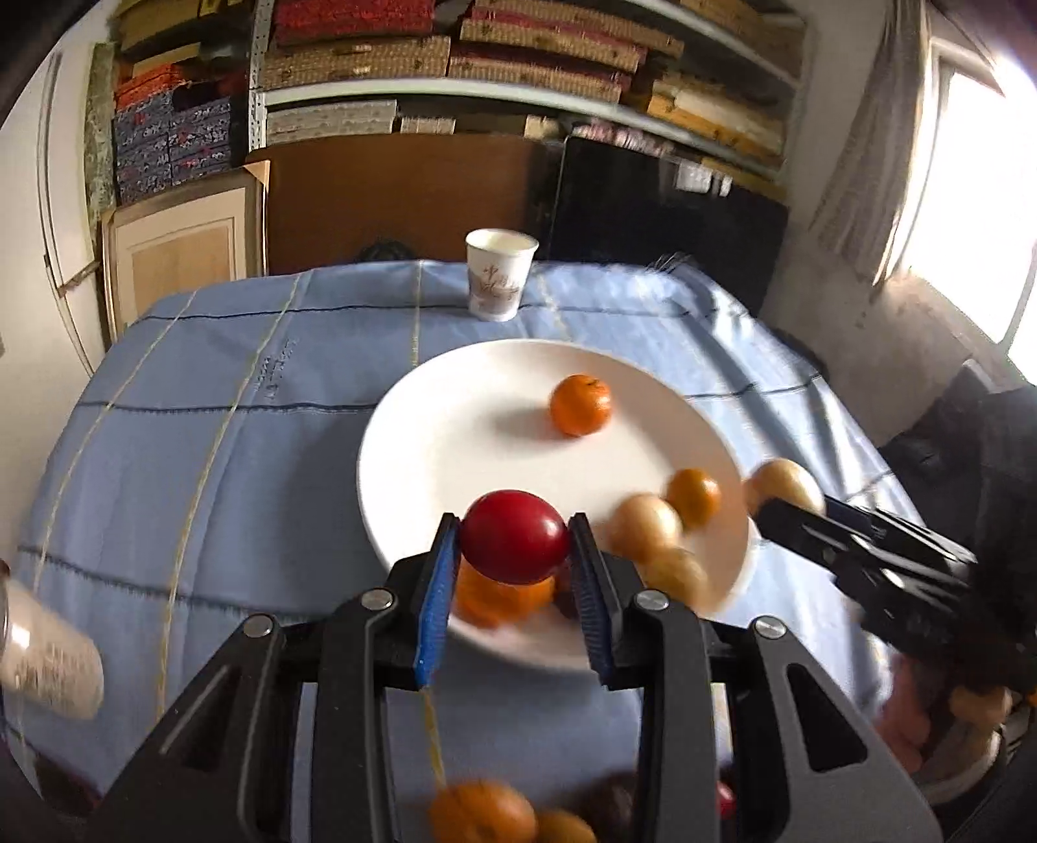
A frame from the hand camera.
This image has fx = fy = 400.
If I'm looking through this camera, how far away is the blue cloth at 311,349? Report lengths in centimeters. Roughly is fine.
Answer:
34
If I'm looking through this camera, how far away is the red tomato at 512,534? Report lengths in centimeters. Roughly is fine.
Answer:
11
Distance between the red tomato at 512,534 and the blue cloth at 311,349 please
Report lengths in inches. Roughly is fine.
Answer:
12
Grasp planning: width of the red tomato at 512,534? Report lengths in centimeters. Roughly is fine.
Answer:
3
